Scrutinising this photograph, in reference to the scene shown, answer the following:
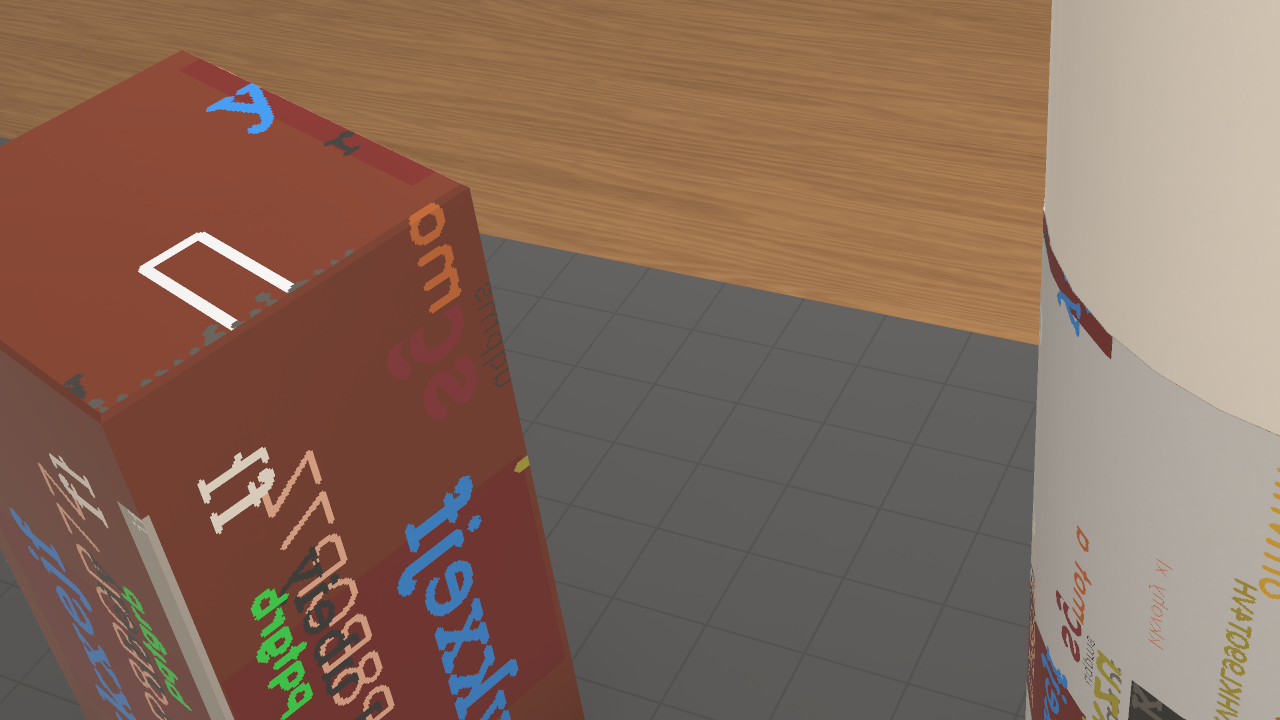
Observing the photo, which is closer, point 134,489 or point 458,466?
point 134,489

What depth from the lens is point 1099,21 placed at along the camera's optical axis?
16.2 cm

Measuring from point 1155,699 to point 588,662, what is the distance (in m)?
0.173

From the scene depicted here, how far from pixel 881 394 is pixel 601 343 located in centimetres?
7.3

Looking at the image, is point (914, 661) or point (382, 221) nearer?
point (382, 221)

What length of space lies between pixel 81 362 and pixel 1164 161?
0.145 meters

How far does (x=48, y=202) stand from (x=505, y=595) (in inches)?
3.93

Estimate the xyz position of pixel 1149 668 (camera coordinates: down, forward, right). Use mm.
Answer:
(35, 198, 58)

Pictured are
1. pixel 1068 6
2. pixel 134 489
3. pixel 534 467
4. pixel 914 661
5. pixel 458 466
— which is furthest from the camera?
pixel 534 467

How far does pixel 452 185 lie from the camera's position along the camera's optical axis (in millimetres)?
256

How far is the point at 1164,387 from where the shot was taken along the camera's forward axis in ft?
0.568

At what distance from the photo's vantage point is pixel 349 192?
0.847 feet

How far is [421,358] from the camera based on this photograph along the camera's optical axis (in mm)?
263

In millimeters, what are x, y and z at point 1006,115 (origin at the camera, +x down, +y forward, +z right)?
(-233, 1663, 350)

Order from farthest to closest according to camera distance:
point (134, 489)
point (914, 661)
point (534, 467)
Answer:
1. point (534, 467)
2. point (914, 661)
3. point (134, 489)

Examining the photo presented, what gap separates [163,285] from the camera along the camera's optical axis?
0.245m

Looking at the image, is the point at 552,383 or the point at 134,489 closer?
the point at 134,489

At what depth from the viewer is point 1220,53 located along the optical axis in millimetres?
147

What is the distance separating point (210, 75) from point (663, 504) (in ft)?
0.486

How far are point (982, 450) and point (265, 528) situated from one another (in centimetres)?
19.0

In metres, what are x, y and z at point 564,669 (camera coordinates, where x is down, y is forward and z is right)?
(0.057, 0.323, -0.014)

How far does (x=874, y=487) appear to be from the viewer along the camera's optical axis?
1.264 ft

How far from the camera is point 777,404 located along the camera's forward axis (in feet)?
1.346
